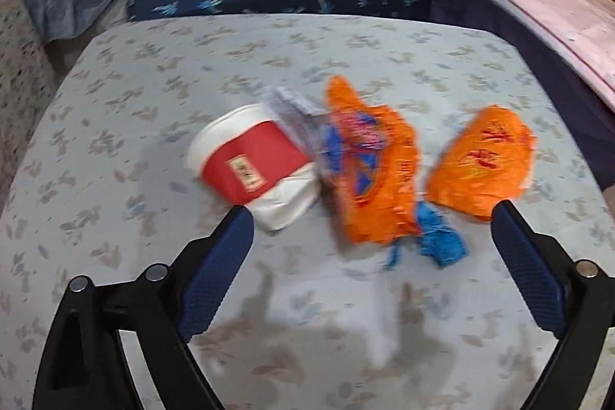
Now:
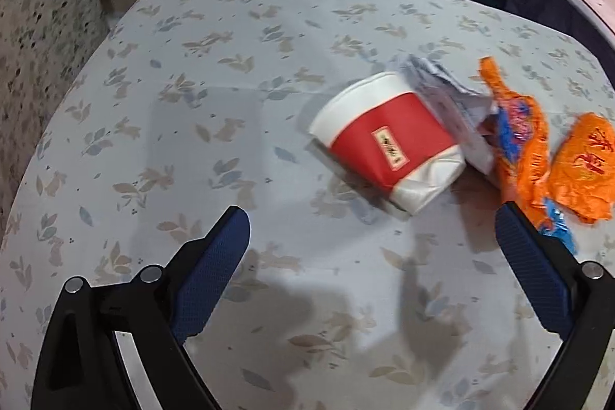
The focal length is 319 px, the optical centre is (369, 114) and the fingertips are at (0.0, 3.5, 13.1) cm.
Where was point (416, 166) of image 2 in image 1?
[271, 186]
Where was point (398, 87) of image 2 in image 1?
[256, 117]
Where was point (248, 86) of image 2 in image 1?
[152, 133]
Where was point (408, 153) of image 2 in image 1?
[265, 175]
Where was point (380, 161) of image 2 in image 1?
[236, 185]
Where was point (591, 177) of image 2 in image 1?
[480, 173]
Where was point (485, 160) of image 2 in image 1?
[324, 174]
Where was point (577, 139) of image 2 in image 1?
[469, 136]
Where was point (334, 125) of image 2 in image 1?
[199, 159]
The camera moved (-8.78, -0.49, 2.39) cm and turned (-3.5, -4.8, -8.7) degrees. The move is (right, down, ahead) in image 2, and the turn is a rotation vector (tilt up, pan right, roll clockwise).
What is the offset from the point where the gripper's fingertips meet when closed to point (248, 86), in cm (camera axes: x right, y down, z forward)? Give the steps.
Match in image 1: (152, 133)
Lens distortion: too large to triangulate
Depth by eye ≈ 25.1 cm
Right of the camera ≈ -10.1 cm
Down from the camera ≈ -2.3 cm
Offset = (right, down, depth) − fingertips = (-10.1, -2.3, 25.1) − (0.0, 3.5, 13.1) = (-10.1, -5.8, 12.0) cm
Would the fingertips close on that exact spot? no
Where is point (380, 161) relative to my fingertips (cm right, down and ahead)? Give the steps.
Match in image 1: (236, 185)
Lens distortion: too large to triangulate
Depth by eye ≈ 19.1 cm
Right of the camera = (x − centre x) × depth / focal length = (380 − 369) × 19.1 / 319 = 0.7 cm
Down from the camera = (y − centre y) × depth / focal length = (161 − 114) × 19.1 / 319 = 2.8 cm
Offset = (right, down, depth) − fingertips = (0.7, 2.8, 19.1) − (0.0, 3.5, 13.1) = (0.7, -0.7, 6.0) cm
Would the fingertips close on that exact spot? no
